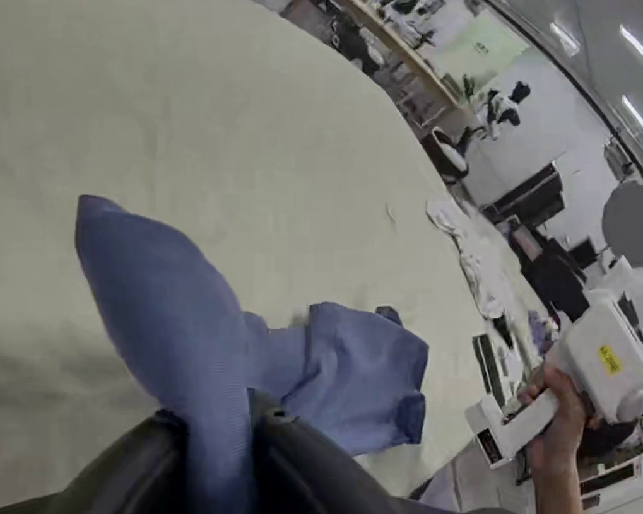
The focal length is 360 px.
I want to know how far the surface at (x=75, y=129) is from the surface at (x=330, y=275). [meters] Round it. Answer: 0.32
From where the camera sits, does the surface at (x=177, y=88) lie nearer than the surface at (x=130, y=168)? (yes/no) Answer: No
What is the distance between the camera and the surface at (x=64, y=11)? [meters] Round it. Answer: 0.29
